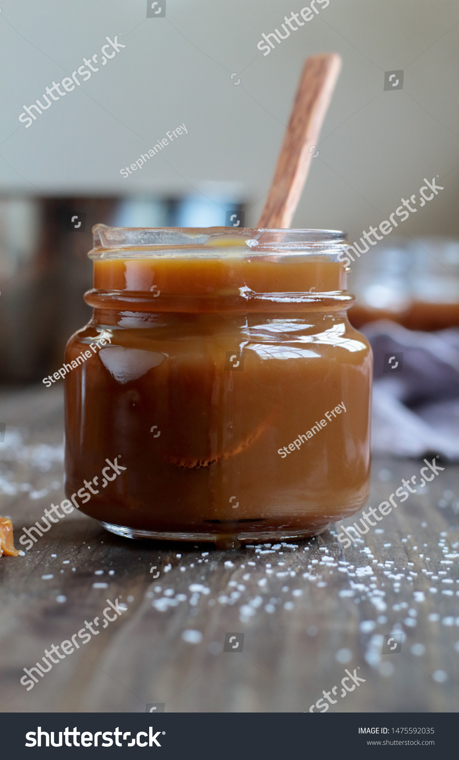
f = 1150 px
Report the depth value at the surface at 204,614.
Answer: 239 mm
Report the depth value at the glass jar at 218,387.
Answer: 263 mm
Report the depth value at the jar neck at 220,285.
Answer: 268 mm
